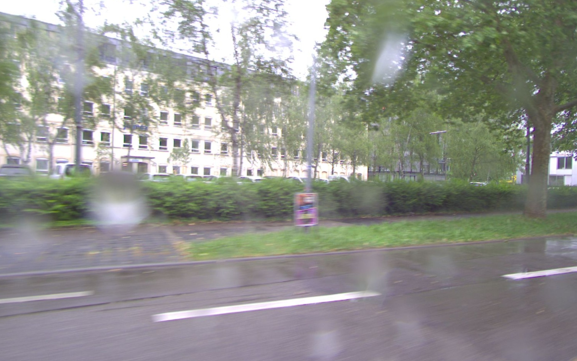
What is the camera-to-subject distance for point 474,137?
5070 centimetres

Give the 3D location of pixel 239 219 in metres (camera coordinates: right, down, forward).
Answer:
(-1.81, 1.40, 14.06)

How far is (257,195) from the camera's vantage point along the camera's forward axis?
14510 millimetres

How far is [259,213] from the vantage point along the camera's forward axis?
48.2 feet

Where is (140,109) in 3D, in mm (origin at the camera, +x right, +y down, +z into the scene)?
(-10567, -4910, 26981)

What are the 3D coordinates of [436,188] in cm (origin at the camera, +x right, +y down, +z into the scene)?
(800, 39, 2058)

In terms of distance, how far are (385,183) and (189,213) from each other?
10.3 meters

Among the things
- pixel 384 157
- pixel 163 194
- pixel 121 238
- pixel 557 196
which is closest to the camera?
pixel 121 238

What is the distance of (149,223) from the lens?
1222 centimetres

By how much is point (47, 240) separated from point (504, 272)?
9.99 metres

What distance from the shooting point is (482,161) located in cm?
5370

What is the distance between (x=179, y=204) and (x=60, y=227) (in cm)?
354

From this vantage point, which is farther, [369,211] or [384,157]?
[384,157]

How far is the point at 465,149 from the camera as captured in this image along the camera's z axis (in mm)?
49600

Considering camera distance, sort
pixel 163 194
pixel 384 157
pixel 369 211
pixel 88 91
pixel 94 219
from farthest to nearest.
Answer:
pixel 384 157 > pixel 88 91 > pixel 369 211 > pixel 163 194 > pixel 94 219

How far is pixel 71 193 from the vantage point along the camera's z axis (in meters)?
11.2

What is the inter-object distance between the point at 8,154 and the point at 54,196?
1249 inches

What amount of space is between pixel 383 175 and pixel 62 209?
14074 millimetres

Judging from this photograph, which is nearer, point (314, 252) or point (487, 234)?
point (314, 252)

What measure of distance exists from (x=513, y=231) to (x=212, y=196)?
10.6 meters

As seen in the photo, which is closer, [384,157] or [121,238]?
[121,238]

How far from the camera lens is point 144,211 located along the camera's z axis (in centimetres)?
1249

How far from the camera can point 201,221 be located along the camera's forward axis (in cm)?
1308
